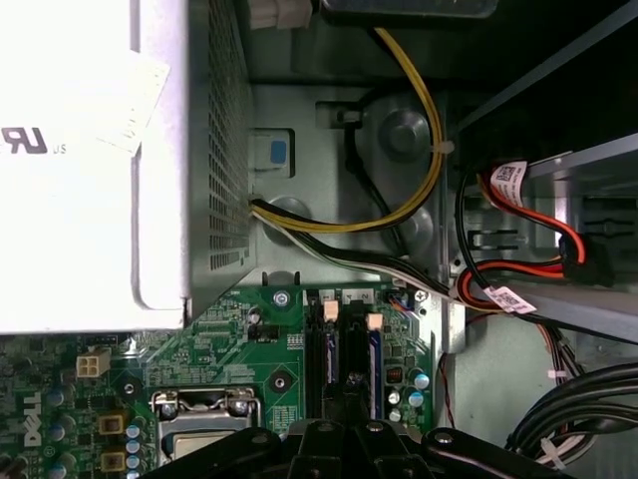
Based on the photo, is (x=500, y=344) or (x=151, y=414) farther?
(x=500, y=344)

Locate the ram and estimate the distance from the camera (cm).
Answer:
[373, 361], 18.9 cm

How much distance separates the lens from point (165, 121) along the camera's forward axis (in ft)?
0.198

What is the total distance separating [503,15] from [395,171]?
0.096 meters

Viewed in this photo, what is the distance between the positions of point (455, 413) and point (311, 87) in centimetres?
20.2

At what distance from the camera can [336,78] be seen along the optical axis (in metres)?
0.205

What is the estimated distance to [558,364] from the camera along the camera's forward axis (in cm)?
17.6

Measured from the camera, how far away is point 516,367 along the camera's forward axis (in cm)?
23.2

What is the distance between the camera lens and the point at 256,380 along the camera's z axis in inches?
7.96

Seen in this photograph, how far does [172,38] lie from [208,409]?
180 mm

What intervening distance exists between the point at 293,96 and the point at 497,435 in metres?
0.229

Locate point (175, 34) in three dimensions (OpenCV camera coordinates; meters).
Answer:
(-0.022, -0.032, 0.060)

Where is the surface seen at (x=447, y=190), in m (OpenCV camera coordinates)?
(0.071, -0.030, 0.218)

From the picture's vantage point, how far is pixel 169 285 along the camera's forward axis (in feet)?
0.199

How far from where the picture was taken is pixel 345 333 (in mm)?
195

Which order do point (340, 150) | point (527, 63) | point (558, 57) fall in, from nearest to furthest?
point (558, 57)
point (527, 63)
point (340, 150)

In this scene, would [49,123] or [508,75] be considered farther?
[508,75]

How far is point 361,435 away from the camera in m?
0.105
